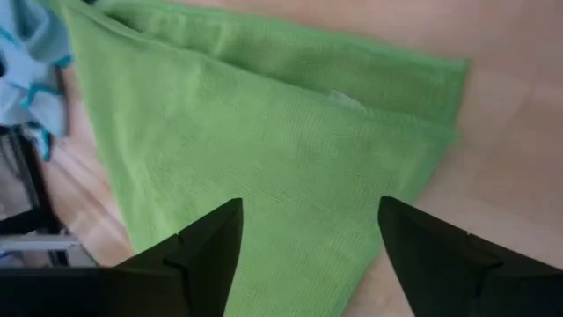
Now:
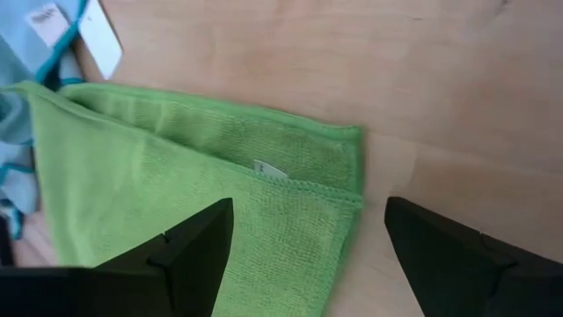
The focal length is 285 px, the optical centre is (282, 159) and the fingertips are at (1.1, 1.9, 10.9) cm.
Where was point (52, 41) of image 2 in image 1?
out of view
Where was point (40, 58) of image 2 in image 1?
out of view
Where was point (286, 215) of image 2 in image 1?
[366, 143]
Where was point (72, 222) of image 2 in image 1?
[122, 145]
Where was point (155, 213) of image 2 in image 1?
[214, 140]
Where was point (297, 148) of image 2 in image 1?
[386, 78]
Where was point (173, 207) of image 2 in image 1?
[235, 134]
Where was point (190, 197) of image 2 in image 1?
[255, 124]
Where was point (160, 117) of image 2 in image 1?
[219, 39]
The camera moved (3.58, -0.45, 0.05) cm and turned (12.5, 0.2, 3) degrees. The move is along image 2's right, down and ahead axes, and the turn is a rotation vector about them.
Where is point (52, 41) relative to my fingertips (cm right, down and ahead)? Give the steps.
Same point in image 1: out of view, so can't triangulate
Depth by eye ≈ 22.2 cm
Right of the camera ≈ -18.1 cm
Down from the camera ≈ -9.3 cm
Offset = (right, down, depth) - fingertips = (-18.1, -9.3, 22.2) - (1.1, 1.9, 10.9) = (-19.2, -11.2, 11.3) cm
Between the fingers? no
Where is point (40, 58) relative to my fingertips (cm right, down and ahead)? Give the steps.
Same point in image 1: out of view, so can't triangulate
Depth by eye ≈ 22.4 cm
Right of the camera ≈ -19.2 cm
Down from the camera ≈ -8.1 cm
Offset = (right, down, depth) - fingertips = (-19.2, -8.1, 22.4) - (1.1, 1.9, 10.9) = (-20.3, -10.0, 11.5) cm
Between the fingers? no
